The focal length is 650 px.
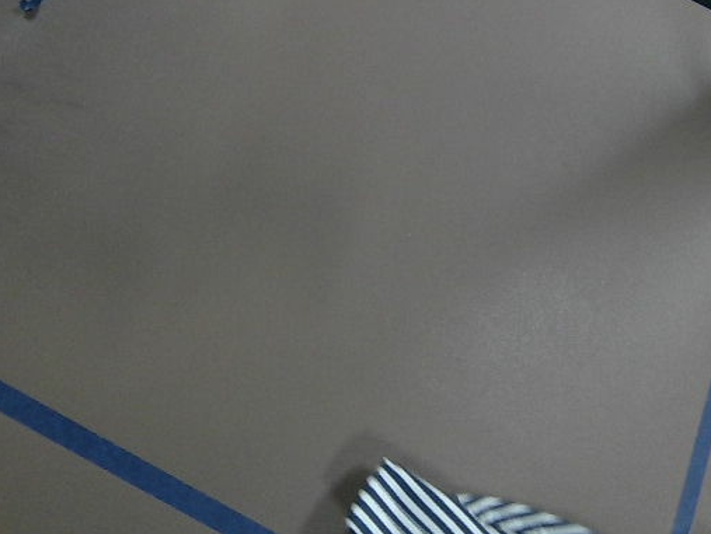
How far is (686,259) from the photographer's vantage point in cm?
36.6

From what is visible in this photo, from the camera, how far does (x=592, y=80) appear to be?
382mm

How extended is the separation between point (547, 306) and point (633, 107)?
143mm

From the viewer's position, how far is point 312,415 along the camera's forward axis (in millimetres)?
287

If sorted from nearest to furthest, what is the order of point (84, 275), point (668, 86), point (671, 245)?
point (84, 275), point (671, 245), point (668, 86)

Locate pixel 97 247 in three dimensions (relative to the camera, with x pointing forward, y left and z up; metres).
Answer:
(0.281, 0.111, 0.009)

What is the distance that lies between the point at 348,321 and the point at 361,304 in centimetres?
1.0

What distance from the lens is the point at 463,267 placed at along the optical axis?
327 mm

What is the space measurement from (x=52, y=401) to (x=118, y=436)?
0.029 m

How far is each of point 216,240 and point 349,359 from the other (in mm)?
81

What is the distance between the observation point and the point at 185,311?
0.933 ft

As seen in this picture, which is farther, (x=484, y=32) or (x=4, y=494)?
(x=484, y=32)

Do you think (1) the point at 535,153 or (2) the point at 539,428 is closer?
(2) the point at 539,428

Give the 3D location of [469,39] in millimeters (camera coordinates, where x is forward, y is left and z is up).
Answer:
(365, -64, 129)

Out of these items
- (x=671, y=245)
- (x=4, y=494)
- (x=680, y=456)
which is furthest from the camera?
(x=671, y=245)

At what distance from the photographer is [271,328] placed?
293 mm

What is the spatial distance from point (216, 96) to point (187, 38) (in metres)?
0.034

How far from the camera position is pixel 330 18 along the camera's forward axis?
34.4 centimetres

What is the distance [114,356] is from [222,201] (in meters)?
0.083

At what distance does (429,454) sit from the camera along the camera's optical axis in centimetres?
29.6

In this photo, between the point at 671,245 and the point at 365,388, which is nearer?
the point at 365,388

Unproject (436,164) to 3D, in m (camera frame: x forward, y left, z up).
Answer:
(0.338, -0.042, 0.053)

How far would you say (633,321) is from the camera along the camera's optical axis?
0.345m
